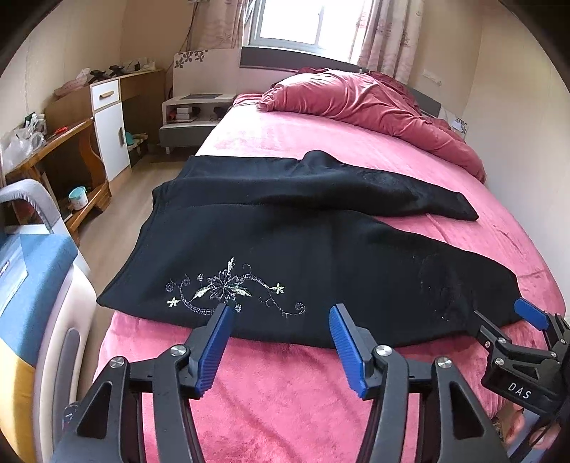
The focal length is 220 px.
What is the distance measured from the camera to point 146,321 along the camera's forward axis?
0.22m

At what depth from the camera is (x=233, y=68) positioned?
4.314 ft

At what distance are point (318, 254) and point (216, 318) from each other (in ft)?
0.75

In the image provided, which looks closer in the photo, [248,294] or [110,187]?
[248,294]

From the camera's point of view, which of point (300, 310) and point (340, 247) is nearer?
point (300, 310)

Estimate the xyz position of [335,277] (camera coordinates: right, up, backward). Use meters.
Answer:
(0.072, -0.038, -0.289)

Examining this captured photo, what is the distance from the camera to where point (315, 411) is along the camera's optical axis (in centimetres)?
17.8

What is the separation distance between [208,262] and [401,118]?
4.202ft

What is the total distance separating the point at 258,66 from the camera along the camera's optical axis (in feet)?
4.28

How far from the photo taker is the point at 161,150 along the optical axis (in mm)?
1581

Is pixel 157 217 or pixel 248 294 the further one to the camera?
pixel 157 217

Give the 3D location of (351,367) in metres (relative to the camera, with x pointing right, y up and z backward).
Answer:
(0.028, -0.048, -0.076)

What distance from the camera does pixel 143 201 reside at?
1.10 meters

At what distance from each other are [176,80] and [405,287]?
219.3 cm

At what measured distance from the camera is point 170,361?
0.07 meters

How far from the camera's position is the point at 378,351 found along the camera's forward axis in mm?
73

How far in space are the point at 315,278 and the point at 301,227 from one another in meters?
0.09
